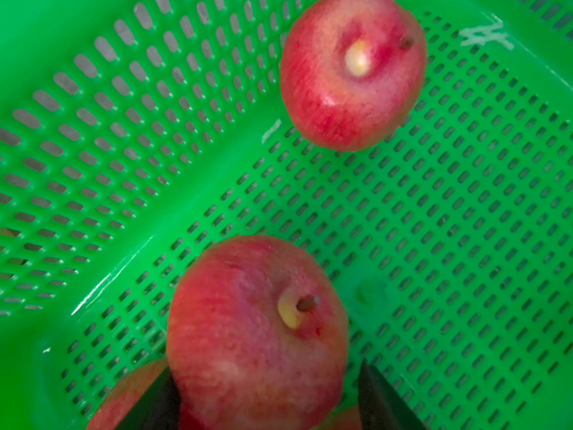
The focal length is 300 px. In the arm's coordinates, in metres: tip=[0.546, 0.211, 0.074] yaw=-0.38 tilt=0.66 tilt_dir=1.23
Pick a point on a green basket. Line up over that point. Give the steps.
Green basket: pixel (445, 220)
Going straight down, the gripper lands at: (271, 382)
Offset right in the picture ≈ 0.087 m
Offset up in the picture ≈ 0.059 m
Picture right, in the arm's axes = (cos(yaw), sin(yaw)) = (cos(-0.38), sin(-0.38)) = (0.929, -0.371)
Picture up, in the arm's axes = (-sin(yaw), cos(yaw)) = (0.371, 0.929)
Move = offset right * picture right + offset up * picture up = 0.087 * (0.929, -0.371) + 0.059 * (0.371, 0.929) = (0.103, 0.023) m
New position = tip + move = (0.546, 0.211) + (0.103, 0.023) = (0.649, 0.234) m
Distance to move = sqrt(0.103^2 + 0.023^2) = 0.106 m
Lined up before the move (within 0.02 m)? 0.106 >= 0.02, so no
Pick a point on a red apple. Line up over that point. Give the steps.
Red apple: pixel (354, 57)
Going straight down, the gripper lands at: (271, 382)
Offset right in the picture ≈ 0.031 m
Offset up in the picture ≈ 0.107 m
Picture right, in the arm's axes = (cos(yaw), sin(yaw)) = (cos(-0.38), sin(-0.38)) = (0.929, -0.371)
Picture up, in the arm's axes = (-sin(yaw), cos(yaw)) = (0.371, 0.929)
Move = offset right * picture right + offset up * picture up = 0.031 * (0.929, -0.371) + 0.107 * (0.371, 0.929) = (0.068, 0.088) m
New position = tip + move = (0.546, 0.211) + (0.068, 0.088) = (0.614, 0.299) m
Distance to move = sqrt(0.068^2 + 0.088^2) = 0.111 m
Lined up before the move (within 0.02 m)? 0.111 >= 0.02, so no
